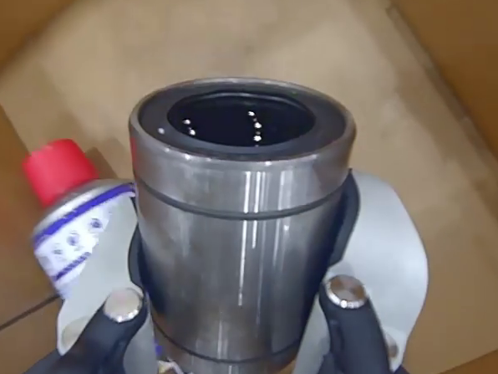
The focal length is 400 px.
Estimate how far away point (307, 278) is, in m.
0.098
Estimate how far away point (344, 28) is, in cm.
19.9
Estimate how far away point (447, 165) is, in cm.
19.6
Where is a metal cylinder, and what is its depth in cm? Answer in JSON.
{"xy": [242, 227], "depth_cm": 8.4}
